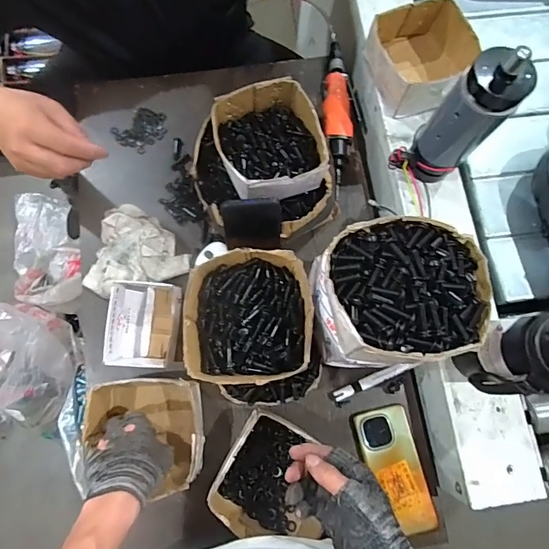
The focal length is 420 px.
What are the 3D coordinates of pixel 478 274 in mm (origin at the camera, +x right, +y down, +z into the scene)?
(213, -1, 447)

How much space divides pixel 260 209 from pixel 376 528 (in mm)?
375

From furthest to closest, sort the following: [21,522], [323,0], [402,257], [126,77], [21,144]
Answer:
[21,522], [323,0], [126,77], [21,144], [402,257]

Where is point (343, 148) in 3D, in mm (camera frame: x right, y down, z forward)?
(113, -208, 683)

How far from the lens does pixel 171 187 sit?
0.698 m

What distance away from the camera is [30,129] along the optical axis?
1.549ft

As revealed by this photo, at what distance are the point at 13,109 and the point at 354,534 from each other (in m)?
0.587

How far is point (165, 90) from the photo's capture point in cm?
74.8

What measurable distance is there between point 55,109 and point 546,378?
2.011 feet

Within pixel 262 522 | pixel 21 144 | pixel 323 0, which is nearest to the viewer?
pixel 21 144

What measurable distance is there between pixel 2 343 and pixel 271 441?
0.790 meters

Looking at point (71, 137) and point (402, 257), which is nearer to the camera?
point (402, 257)

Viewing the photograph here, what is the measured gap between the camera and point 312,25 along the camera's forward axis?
1096mm

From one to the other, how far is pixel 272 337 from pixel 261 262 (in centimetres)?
9.8

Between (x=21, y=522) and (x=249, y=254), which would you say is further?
(x=21, y=522)

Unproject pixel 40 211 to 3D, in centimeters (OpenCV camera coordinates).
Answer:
(-74.4, -20.2, 131.2)

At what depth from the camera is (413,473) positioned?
61.4cm

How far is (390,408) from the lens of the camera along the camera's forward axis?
63.6 centimetres

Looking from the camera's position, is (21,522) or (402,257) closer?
(402,257)

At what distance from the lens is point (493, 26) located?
0.714 m

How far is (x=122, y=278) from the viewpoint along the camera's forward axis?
2.068ft

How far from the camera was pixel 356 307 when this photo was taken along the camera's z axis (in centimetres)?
43.0

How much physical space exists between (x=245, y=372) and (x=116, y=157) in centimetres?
44.1
